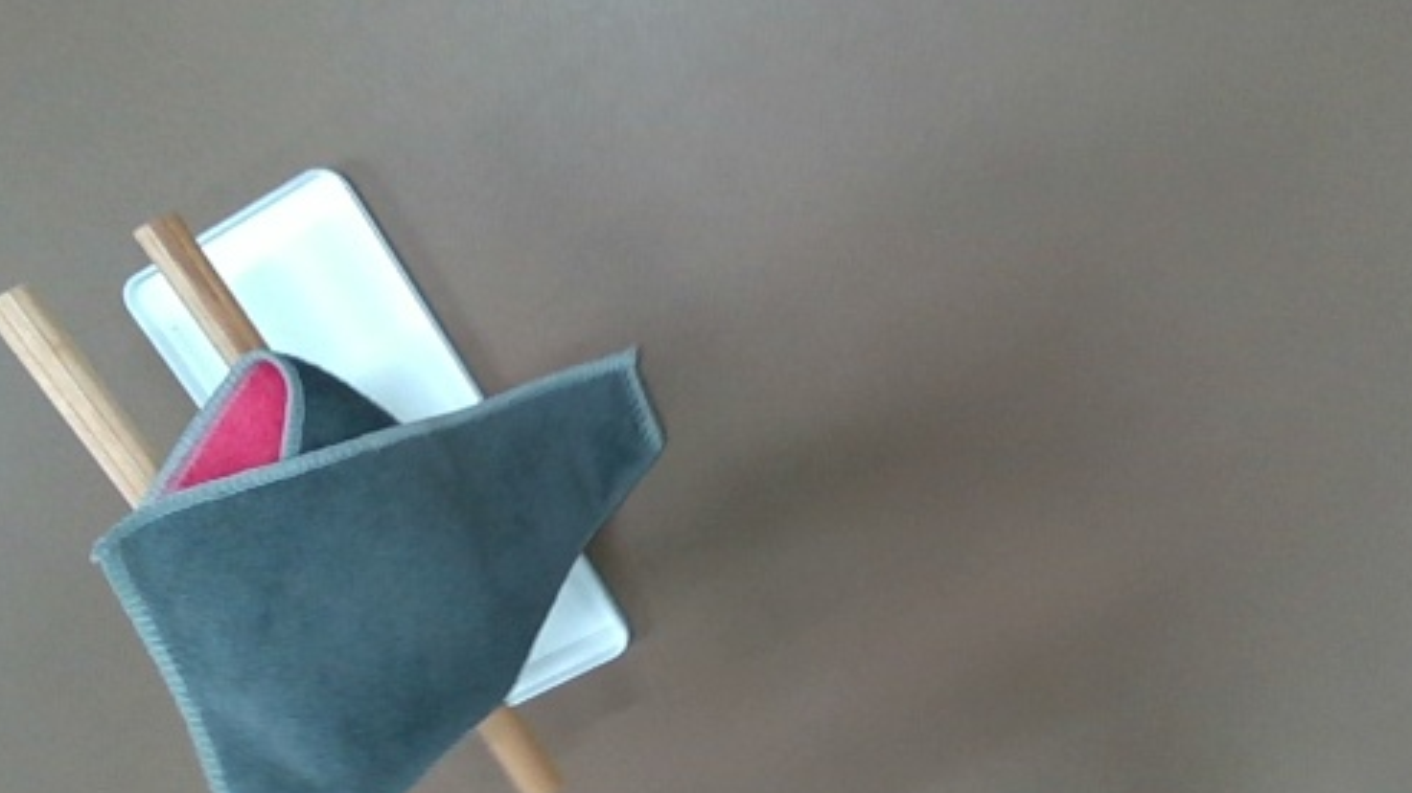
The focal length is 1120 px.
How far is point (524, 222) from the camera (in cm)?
45.2
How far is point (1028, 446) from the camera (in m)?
0.486
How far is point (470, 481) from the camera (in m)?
0.410
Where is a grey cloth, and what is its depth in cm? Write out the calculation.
Pixel: (337, 604)
Endpoints: (206, 409), (526, 658)
Span in the image = sqrt((526 - 206)**2 + (658 - 409)**2) = 405 px
Physical span ~ 13.9 cm
Distance = focal length * physical span / span in the image = 1120 * 13.9 / 405 = 38.4 cm
